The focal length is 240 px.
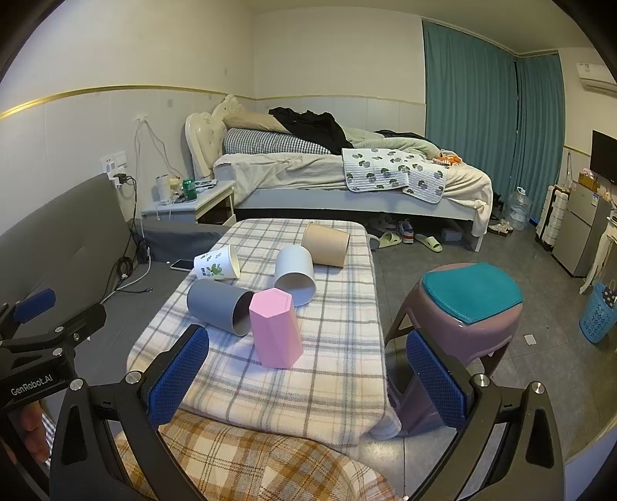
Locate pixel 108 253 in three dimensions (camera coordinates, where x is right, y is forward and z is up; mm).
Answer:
(-798, 701, 21)

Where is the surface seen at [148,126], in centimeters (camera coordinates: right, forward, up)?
(-89.8, 95.8, 74.6)

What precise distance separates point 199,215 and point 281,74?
90.90 inches

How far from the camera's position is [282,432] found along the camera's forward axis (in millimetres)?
209

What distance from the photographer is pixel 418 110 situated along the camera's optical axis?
2232mm

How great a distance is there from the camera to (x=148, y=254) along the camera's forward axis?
0.87 metres

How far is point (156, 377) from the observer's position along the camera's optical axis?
0.06 meters

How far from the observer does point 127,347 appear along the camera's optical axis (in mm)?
509

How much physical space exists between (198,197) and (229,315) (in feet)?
3.32

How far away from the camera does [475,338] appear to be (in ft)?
1.27

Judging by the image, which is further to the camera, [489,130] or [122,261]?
[489,130]

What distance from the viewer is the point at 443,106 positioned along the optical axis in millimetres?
2147

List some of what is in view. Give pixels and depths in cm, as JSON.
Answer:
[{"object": "teal cushion", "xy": [463, 308], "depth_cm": 42.5}, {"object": "plaid cloth", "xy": [328, 370], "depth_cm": 28.9}, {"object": "tan cup", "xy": [327, 244], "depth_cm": 45.9}, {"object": "grey cup", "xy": [219, 305], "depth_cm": 31.5}, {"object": "white cup", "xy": [294, 274], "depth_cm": 38.4}, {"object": "leaf-printed paper cup", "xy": [216, 263], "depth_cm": 42.8}]

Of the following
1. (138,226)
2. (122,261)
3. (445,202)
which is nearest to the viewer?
(122,261)

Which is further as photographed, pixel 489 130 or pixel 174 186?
pixel 489 130

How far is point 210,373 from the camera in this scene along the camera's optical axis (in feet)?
0.92

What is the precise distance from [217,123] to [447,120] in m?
2.64

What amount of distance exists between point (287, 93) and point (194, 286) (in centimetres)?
285.2
